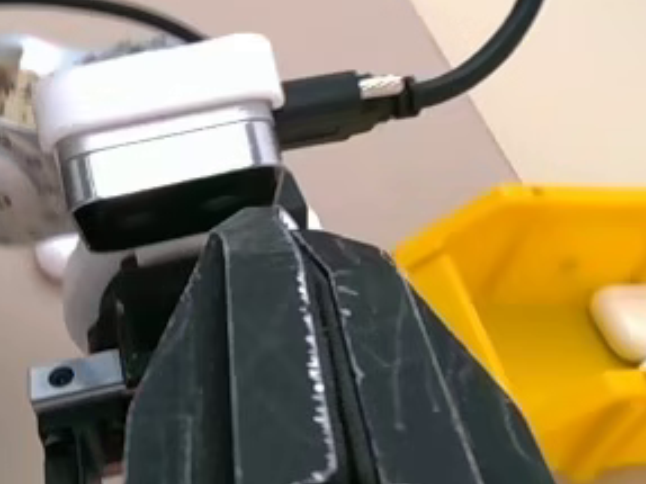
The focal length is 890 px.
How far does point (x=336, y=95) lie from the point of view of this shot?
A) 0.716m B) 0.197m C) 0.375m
B)

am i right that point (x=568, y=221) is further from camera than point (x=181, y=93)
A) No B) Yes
B)

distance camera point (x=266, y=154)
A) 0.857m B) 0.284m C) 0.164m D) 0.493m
C)

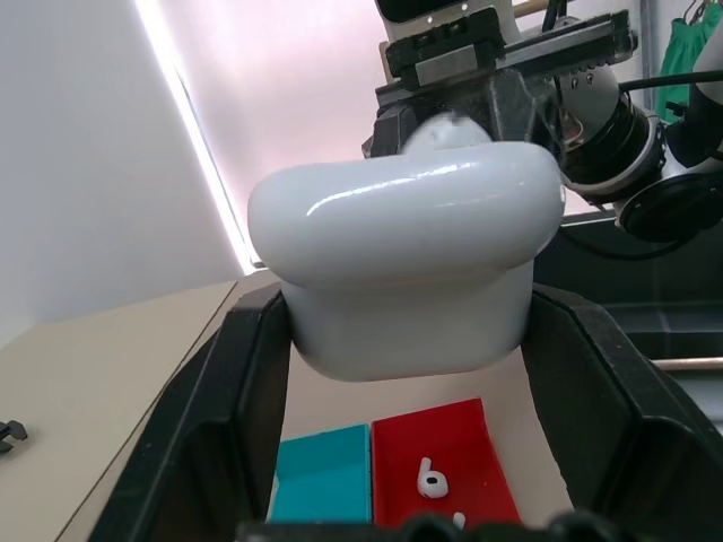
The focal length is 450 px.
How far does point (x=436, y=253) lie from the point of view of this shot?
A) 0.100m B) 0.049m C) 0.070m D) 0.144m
C)

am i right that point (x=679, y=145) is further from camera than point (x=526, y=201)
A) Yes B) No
A)

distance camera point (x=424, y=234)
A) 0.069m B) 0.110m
A)

